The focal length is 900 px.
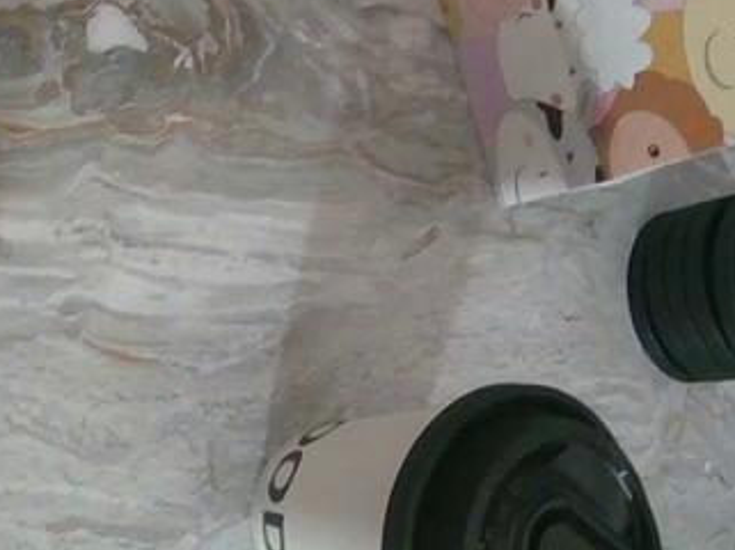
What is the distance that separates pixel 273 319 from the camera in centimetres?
33.5

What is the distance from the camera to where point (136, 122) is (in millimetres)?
314

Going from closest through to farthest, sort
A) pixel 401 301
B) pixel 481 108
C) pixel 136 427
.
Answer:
pixel 136 427 → pixel 401 301 → pixel 481 108

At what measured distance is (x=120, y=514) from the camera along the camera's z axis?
0.968 feet

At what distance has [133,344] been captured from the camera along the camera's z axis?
304 millimetres

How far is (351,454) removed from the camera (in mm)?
270

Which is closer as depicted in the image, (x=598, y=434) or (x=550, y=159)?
(x=598, y=434)

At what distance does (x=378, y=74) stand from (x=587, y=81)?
0.09 m

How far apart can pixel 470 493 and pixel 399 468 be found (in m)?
0.02

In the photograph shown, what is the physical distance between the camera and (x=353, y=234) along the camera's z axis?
14.16 inches

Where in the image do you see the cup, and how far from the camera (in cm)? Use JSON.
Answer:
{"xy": [488, 541], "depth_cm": 22.5}

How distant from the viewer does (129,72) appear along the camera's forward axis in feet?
1.03

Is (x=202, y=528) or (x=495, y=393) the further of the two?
(x=202, y=528)

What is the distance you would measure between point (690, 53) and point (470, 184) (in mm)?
114

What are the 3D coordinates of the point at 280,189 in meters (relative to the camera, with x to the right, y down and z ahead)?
(-0.033, -0.033, 0.343)

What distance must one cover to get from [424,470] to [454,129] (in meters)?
0.20

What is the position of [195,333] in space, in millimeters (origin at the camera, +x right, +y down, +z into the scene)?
(-61, 21, 317)

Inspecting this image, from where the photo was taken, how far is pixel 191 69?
1.075 ft
